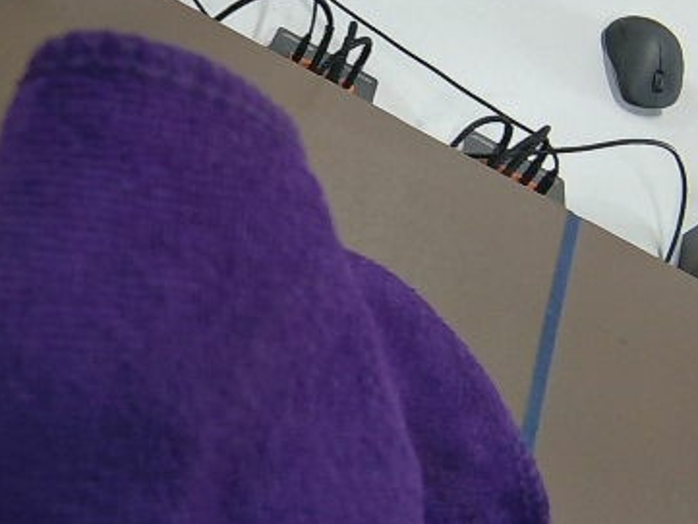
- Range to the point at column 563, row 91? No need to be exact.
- 33 in
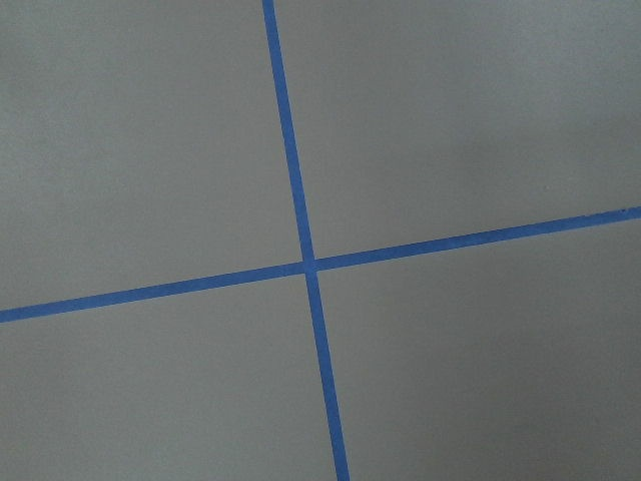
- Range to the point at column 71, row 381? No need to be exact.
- 15 in
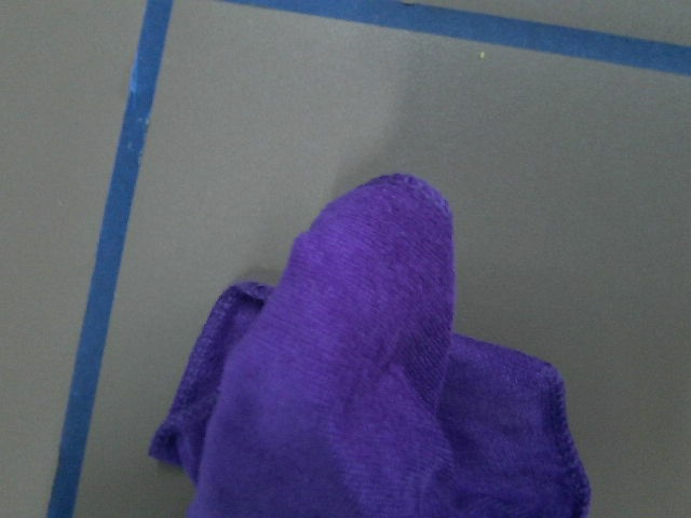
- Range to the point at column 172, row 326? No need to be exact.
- 7 in
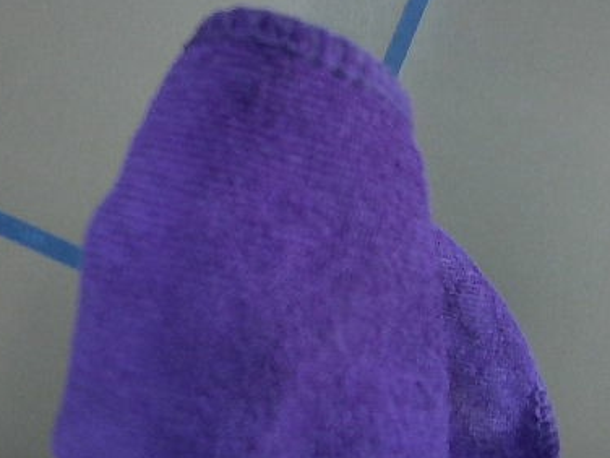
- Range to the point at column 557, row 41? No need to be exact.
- 16 in
